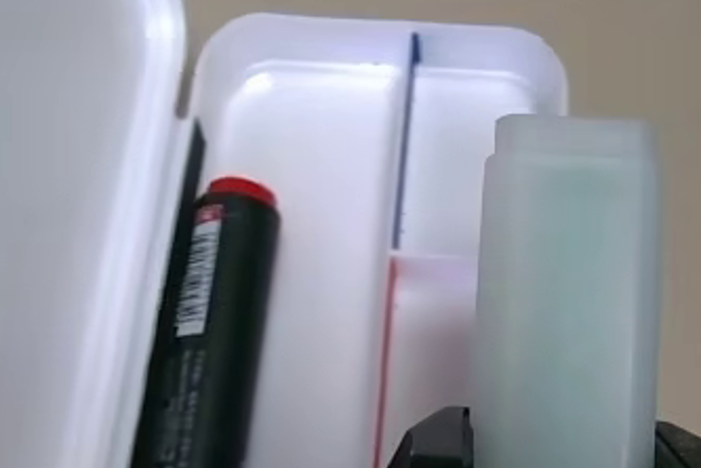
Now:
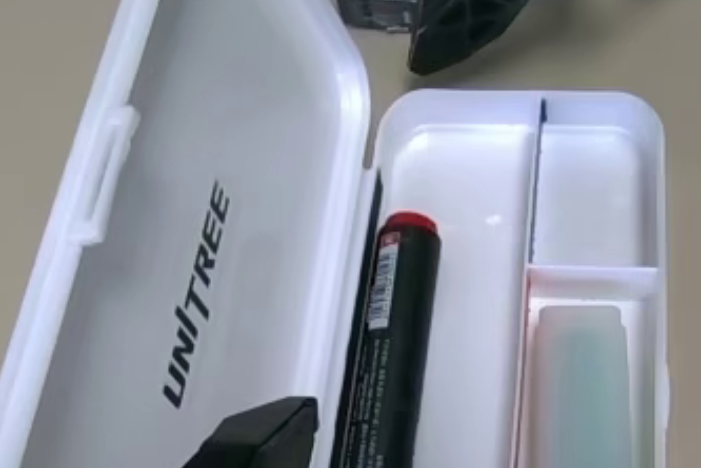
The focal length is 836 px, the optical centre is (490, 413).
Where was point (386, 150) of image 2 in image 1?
[210, 94]
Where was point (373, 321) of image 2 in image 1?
[183, 325]
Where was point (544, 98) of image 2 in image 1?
[415, 31]
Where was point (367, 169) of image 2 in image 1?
[181, 118]
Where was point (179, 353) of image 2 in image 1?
out of view
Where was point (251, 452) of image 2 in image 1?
on the gripper
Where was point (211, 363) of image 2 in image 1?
out of view
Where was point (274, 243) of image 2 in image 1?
[32, 222]
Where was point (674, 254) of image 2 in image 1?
hidden
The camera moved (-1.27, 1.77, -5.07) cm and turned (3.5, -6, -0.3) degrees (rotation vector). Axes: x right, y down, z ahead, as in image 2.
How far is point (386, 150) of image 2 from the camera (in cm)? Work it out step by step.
In image 1: (210, 94)
Lens distortion: small
With the camera's turn undone = (210, 94) rotated by (-3.5, 6, 0.3) degrees = (311, 158)
Disparity in x = 311 - 386 = -75 px
Pixels from centre = 311 - 490 = -179 px
Depth = (focal length * move right - pixels from centre * move ahead) / disparity = (836 * (-1.27) - (-179) * (-5.07)) / (-75) = (-1061.72 - 907.53) / (-75) = -1969.25 / (-75) = 26.3 cm
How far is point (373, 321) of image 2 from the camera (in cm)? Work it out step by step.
In image 1: (183, 325)
Lens distortion: small
With the camera's turn undone = (183, 325) rotated by (-3.5, 6, 0.3) degrees = (280, 377)
Disparity in x = 280 - 373 = -93 px
Pixels from centre = 280 - 490 = -210 px
Depth = (focal length * move right - pixels from centre * move ahead) / disparity = (836 * (-1.27) - (-210) * (-5.07)) / (-93) = (-1061.72 - 1064.7) / (-93) = -2126.42 / (-93) = 22.9 cm
